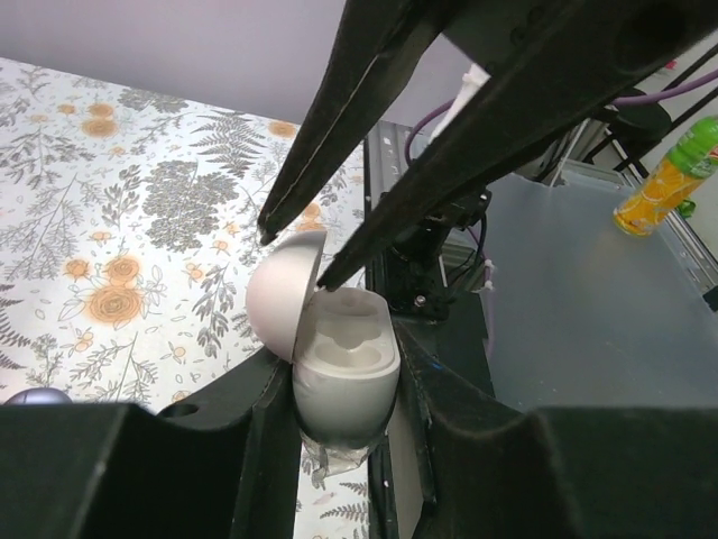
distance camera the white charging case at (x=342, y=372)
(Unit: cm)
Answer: 9.2cm
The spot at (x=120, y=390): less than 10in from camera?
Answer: no
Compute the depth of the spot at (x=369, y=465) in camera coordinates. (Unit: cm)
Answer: 35.8cm
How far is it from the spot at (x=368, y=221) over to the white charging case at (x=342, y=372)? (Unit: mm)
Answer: 33mm
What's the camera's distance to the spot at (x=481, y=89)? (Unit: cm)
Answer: 8.0cm
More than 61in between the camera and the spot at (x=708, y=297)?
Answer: no
